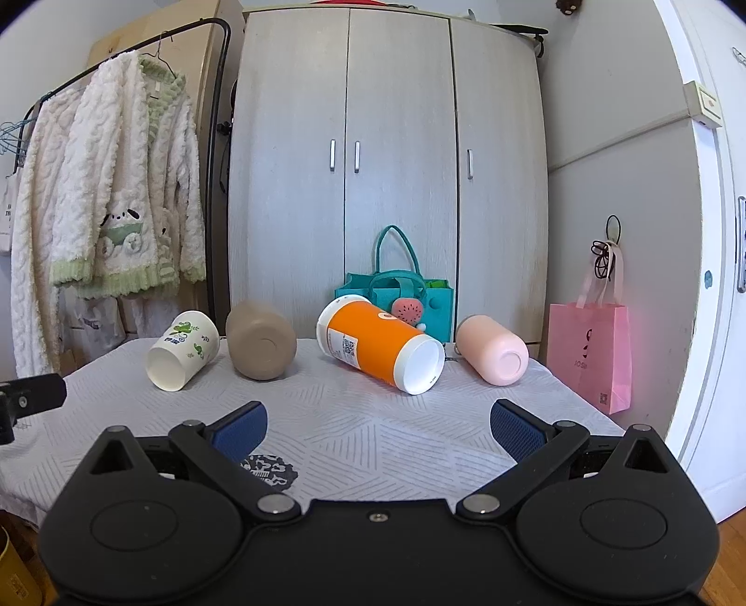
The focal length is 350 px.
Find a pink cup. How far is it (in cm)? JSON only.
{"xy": [495, 352], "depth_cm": 34.8}
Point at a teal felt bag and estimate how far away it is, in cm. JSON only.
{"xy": [382, 289], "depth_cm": 84.0}
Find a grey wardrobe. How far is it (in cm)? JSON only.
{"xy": [371, 119], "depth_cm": 92.4}
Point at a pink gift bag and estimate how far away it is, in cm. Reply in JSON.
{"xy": [589, 348], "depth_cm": 78.7}
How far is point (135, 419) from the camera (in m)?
0.245
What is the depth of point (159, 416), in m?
0.257
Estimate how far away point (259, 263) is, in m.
0.979
